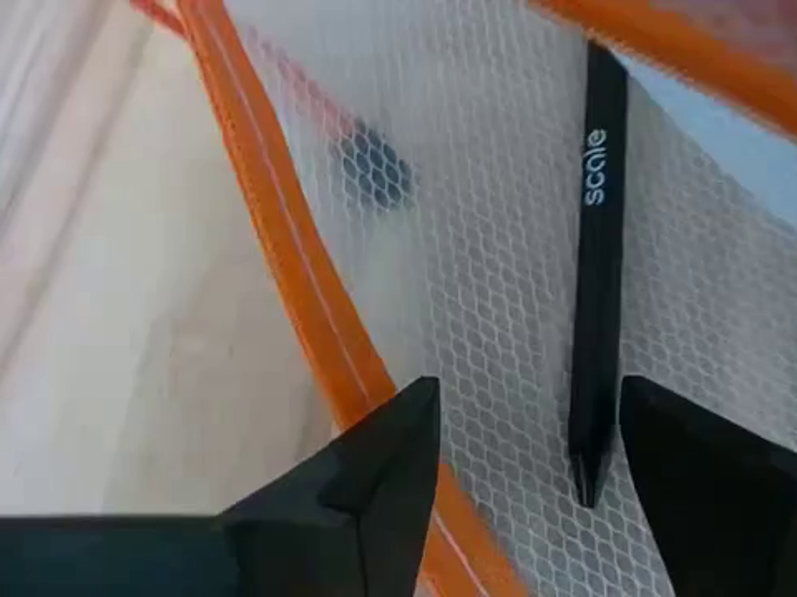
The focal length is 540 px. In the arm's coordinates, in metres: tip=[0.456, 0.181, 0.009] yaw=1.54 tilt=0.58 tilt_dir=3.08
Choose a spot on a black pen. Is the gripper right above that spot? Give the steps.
Black pen: at (595, 267)
Where the gripper would land: (523, 395)
Gap right in the image: about 0.016 m
Gap up in the image: about 0.029 m
Image right, in the arm's axes = (cos(yaw), sin(yaw)) = (cos(1.54), sin(1.54)) = (0.031, 1.000)
Image up, in the arm's axes = (-sin(yaw), cos(yaw)) = (-1.000, 0.031)
Move = gap right * image right + gap up * image up = 0.016 * (0.031, 1.000) + 0.029 * (-1.000, 0.031) = (-0.029, 0.017) m
Goal = tip + move = (0.456, 0.181) + (-0.029, 0.017) = (0.427, 0.198) m
Length of the move = sqrt((-0.029)^2 + 0.017^2) = 0.034 m
Lined up (within 0.02 m)? 0.034 >= 0.02, so no
